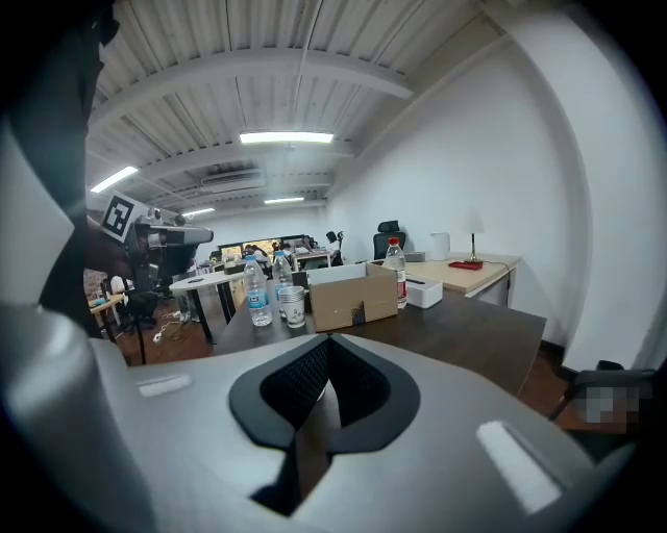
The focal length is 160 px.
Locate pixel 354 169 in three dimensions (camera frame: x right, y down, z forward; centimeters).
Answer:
(43.8, -191.6, 295.4)

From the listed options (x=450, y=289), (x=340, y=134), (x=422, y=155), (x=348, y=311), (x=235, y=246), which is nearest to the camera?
(x=348, y=311)

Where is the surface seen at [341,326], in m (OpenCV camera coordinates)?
(0.020, 0.167, 0.389)

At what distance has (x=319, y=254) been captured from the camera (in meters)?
3.224

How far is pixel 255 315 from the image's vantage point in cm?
42.3

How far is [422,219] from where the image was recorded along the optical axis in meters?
1.729

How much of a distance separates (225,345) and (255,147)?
304.0 centimetres

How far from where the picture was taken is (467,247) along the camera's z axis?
1.251 m

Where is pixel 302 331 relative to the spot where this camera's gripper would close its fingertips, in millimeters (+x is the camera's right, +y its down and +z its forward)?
(-75, 134, 289)

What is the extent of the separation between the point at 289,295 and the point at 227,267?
5.102 feet

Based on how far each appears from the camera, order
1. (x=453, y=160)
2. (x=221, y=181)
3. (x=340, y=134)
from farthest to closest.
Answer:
(x=221, y=181)
(x=340, y=134)
(x=453, y=160)

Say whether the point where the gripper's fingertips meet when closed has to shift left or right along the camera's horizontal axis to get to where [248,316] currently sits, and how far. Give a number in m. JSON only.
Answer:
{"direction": "left", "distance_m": 0.289}

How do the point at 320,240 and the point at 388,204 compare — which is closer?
the point at 388,204

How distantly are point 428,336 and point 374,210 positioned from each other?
2.620 meters

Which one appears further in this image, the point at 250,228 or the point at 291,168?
the point at 250,228

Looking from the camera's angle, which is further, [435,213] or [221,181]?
[221,181]

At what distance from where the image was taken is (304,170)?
369.4 centimetres

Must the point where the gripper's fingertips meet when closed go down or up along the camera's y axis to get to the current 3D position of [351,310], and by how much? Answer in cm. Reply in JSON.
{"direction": "down", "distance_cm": 7.2}

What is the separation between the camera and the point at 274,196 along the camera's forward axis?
4.415 metres

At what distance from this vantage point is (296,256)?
313.9cm

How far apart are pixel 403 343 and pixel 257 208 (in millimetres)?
4973

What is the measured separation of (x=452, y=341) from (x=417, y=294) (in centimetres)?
19.9

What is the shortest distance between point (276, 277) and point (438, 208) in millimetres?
1779

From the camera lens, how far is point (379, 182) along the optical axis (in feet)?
7.642

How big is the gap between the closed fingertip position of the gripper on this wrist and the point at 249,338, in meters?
0.367

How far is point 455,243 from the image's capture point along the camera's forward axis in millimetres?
1364

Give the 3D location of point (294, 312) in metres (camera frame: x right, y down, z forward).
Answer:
(-0.105, 0.137, 0.405)
